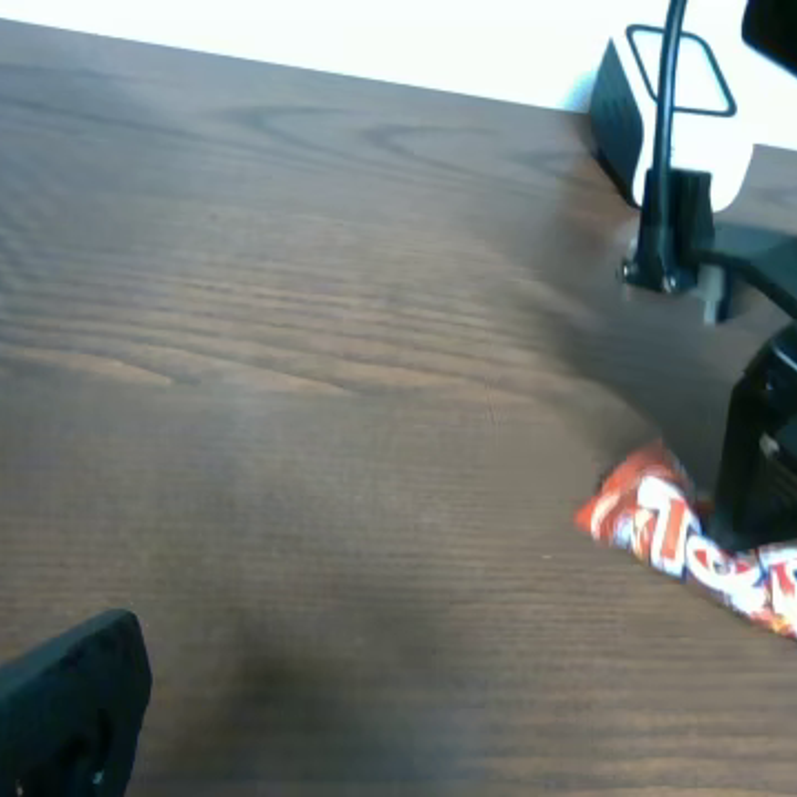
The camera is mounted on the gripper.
Identify whether the long red candy bar is left or right of the gripper in the image.
[A] left [B] right
[B] right
Tool tip moves 70 millimeters along its heading. Still short of the long red candy bar afterwards?
[A] No [B] Yes
[B] Yes
